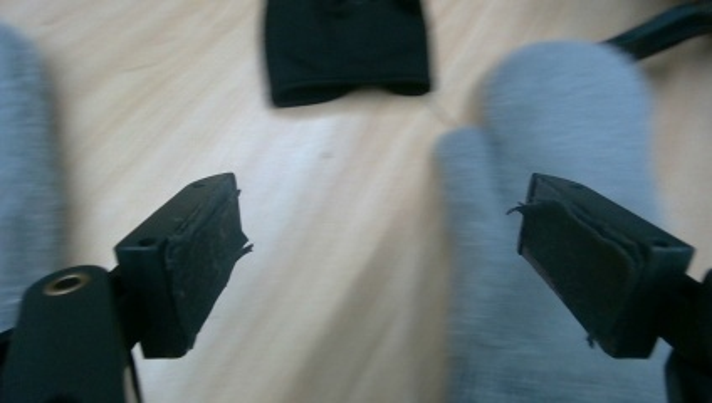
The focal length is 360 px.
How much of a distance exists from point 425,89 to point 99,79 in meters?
0.179

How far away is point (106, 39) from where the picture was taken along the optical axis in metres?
0.209

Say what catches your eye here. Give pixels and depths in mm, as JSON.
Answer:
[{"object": "worktop", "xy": [336, 209], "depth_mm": 175}, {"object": "black glove", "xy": [346, 46], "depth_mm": 197}, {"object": "grey mitten", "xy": [554, 143], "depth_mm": 172}]

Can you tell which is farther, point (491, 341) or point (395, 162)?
point (395, 162)

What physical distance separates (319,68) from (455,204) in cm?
9.9

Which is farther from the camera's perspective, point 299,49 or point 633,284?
point 299,49

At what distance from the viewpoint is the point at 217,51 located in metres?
0.211

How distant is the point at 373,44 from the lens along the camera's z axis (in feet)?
0.653

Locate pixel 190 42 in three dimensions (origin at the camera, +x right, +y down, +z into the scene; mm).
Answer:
(-96, -93, 212)

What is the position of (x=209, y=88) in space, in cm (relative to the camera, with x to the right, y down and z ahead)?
(-8.0, -6.2, 20.0)

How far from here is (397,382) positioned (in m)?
0.147

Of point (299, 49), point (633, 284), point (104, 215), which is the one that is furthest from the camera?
point (299, 49)

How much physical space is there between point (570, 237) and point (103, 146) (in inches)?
8.06

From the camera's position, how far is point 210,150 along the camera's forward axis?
0.184 metres

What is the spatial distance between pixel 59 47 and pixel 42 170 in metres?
0.094

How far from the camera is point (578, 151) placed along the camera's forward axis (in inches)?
6.70

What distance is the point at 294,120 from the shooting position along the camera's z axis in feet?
0.637

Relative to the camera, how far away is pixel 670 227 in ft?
0.593
